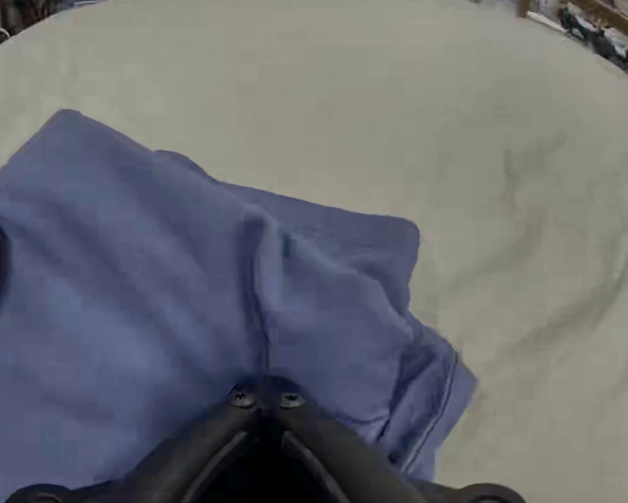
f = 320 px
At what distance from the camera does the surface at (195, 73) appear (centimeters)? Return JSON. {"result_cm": 25.9}
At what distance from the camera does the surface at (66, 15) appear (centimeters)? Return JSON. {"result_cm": 66.8}
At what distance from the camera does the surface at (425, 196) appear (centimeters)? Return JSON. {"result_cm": 17.1}
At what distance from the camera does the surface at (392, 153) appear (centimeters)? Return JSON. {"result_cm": 19.1}
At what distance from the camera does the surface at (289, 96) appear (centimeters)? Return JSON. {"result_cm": 23.0}
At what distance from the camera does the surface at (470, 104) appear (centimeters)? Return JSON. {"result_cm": 24.0}
